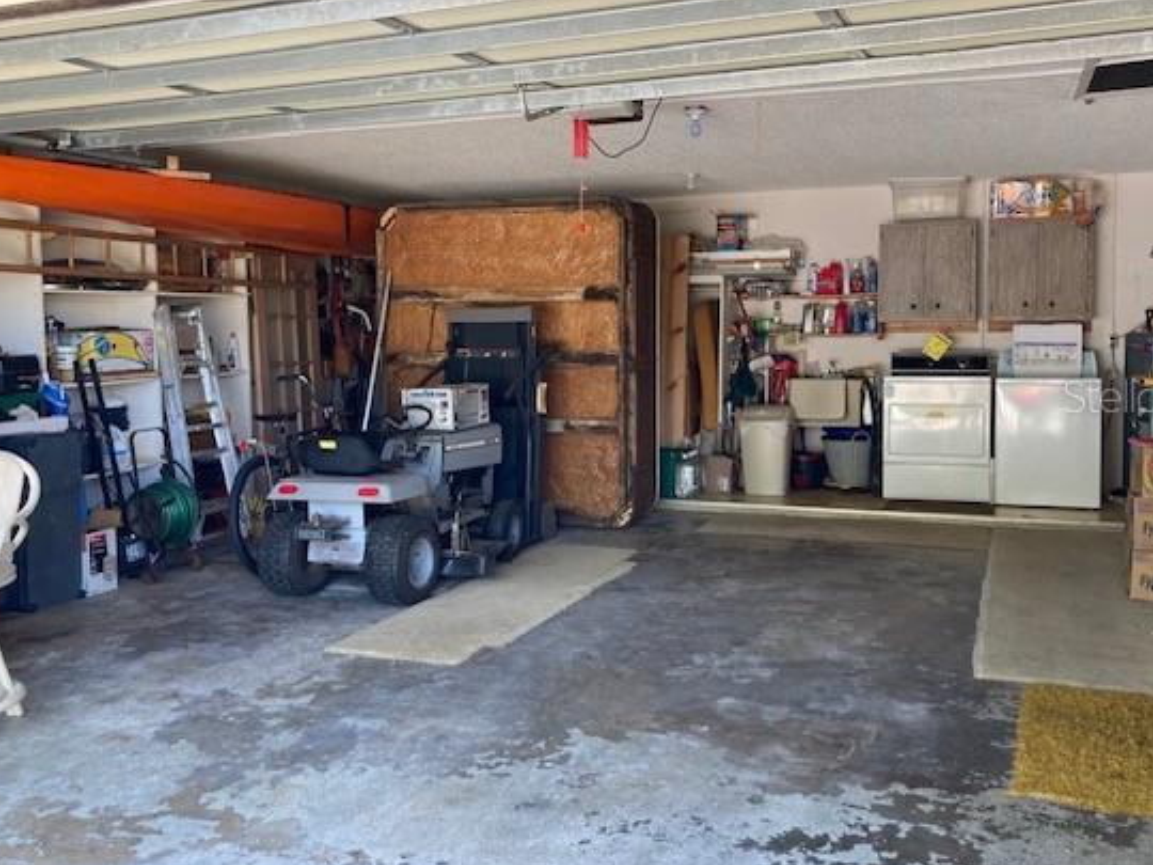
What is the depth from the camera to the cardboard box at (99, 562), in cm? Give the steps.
Edges: (98, 530), (100, 595)
True span across the view ≈ 36.0 cm
Span in the image = √((100 − 98)² + (595 − 530)²) = 65 px
Focal length ≈ 1090 px
Distance = focal length × true span ÷ span in the image = 1090 × 36.0 ÷ 65 = 603.7 cm
